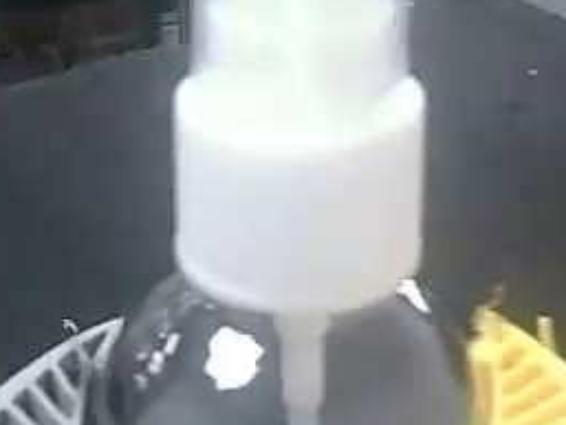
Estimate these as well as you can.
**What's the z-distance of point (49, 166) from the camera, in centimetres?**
33.5 centimetres

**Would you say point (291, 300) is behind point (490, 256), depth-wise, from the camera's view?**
no

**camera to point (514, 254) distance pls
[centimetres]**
30.3 centimetres

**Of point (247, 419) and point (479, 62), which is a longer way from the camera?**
point (479, 62)

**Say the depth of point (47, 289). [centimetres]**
27.5 centimetres

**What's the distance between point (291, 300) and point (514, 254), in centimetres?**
21.8 centimetres

